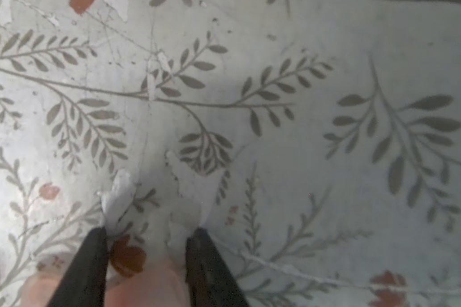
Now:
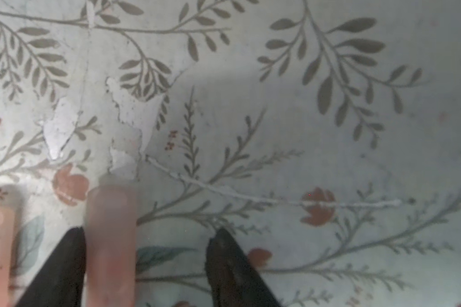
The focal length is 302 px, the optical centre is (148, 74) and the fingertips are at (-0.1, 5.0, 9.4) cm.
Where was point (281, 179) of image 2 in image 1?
[347, 260]
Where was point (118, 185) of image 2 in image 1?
[175, 259]
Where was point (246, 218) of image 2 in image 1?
[309, 299]
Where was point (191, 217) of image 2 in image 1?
[252, 295]
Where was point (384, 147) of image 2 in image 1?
out of view
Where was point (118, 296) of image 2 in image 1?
out of view
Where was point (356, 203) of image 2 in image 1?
[430, 289]
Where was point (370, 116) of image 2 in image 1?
[446, 198]
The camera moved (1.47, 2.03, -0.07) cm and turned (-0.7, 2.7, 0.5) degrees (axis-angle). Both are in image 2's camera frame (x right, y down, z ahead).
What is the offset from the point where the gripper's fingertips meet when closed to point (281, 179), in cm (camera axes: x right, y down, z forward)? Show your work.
Same point in image 1: (347, 260)
Lens distortion: small
Without the rotation = (347, 260) rotated by (0.7, -2.7, -0.5) degrees = (327, 248)
Disparity in y = 248 - 179 = 69 px
Pixels from centre = 248 - 74 = 174 px
Depth = (focal length × move down - pixels from centre × move ahead) / disparity = (302 × 2.03 - 174 × (-0.07)) / 69 = (613.06 - (-12.18)) / 69 = 625.24 / 69 = 9.1 cm
Right of the camera ≈ 4.0 cm
Down from the camera ≈ 3.0 cm
Offset = (right, down, depth) - fingertips = (4.0, 3.0, 9.1) - (-0.1, 5.0, 9.4) = (4.1, -2.0, -0.3) cm
Between the fingers? no
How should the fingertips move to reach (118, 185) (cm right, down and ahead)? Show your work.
Same point in image 1: (175, 259)
Lens distortion: small
Without the rotation = (175, 259) rotated by (0.7, -2.7, -0.5) degrees = (162, 253)
Disparity in y = 253 - 185 = 68 px
Pixels from centre = 253 - 74 = 179 px
Depth = (focal length × move down - pixels from centre × move ahead) / disparity = (302 × 2.03 - 179 × (-0.07)) / 68 = (613.06 - (-12.53)) / 68 = 625.59 / 68 = 9.2 cm
Right of the camera ≈ -0.9 cm
Down from the camera ≈ 3.2 cm
Offset = (right, down, depth) - fingertips = (-0.9, 3.2, 9.2) - (-0.1, 5.0, 9.4) = (-0.8, -1.8, -0.2) cm
Between the fingers? maybe
